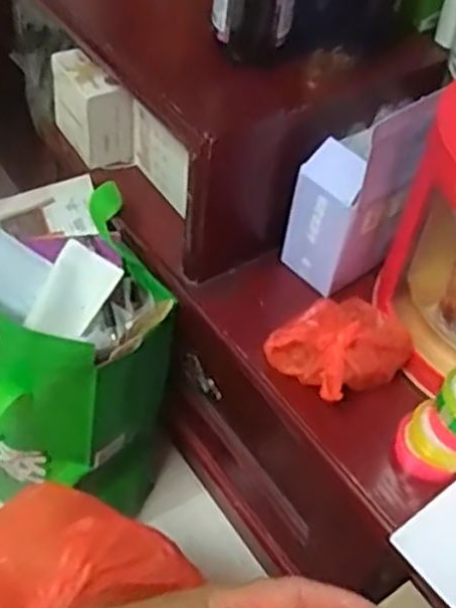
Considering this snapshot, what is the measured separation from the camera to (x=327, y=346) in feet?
2.026

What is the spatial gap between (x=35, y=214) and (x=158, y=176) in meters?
0.134

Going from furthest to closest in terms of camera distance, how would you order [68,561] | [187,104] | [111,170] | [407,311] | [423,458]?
[111,170] → [187,104] → [407,311] → [423,458] → [68,561]

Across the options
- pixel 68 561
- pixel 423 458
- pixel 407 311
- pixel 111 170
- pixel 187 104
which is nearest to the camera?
pixel 68 561

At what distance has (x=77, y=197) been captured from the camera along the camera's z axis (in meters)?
0.789

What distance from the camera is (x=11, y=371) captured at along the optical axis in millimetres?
688

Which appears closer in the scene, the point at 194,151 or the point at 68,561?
the point at 68,561

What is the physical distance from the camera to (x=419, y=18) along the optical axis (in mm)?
739

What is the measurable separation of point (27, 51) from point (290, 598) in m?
0.968

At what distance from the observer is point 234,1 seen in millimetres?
640

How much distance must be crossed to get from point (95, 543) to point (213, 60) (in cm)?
45.9

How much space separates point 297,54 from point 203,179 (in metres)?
0.145

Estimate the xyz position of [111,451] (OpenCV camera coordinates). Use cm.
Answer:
(-11.9, 15.1, 78.6)

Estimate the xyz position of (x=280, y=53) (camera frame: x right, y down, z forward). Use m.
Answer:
(0.048, -0.227, 0.670)

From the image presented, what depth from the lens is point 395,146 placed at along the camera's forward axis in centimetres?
62.2

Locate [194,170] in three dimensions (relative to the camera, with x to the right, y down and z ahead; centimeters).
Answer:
(-2.9, -11.5, 64.2)

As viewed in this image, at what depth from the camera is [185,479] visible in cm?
97.3

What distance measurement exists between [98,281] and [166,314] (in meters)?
0.075

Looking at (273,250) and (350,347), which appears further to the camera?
(273,250)

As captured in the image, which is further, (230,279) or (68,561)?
(230,279)

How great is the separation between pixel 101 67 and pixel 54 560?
1.712 ft

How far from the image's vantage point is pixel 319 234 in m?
0.689

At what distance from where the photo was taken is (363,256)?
70.9cm
